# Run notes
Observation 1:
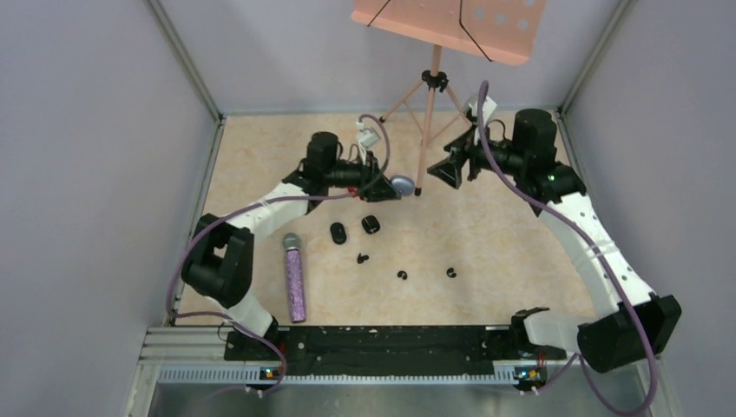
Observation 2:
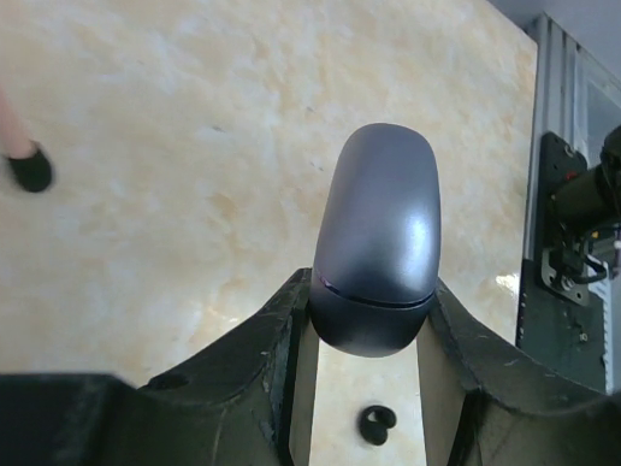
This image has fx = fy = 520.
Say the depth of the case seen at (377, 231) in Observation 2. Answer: about 10.5 cm
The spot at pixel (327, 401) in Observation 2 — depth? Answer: about 34.2 cm
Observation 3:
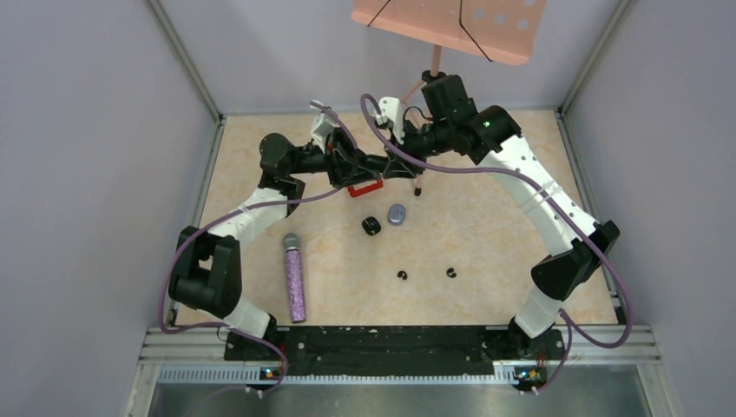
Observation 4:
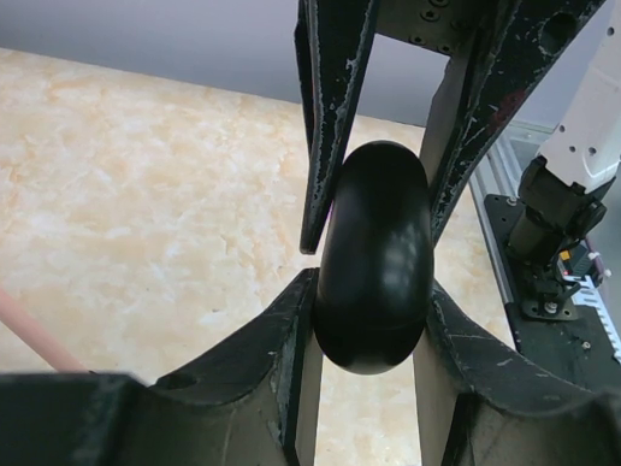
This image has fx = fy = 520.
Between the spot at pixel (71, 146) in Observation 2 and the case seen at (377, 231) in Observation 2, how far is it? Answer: about 26.9 cm
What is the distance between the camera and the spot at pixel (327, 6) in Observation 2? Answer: about 46.9 cm
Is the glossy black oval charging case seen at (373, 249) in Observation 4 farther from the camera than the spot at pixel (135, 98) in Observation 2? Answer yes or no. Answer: no
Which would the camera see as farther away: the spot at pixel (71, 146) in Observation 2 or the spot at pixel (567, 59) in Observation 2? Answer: the spot at pixel (567, 59) in Observation 2
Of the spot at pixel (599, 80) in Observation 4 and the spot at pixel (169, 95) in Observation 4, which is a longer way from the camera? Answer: the spot at pixel (169, 95) in Observation 4
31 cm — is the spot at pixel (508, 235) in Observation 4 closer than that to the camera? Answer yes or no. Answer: no
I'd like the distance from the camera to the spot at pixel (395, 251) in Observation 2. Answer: about 10.3 cm
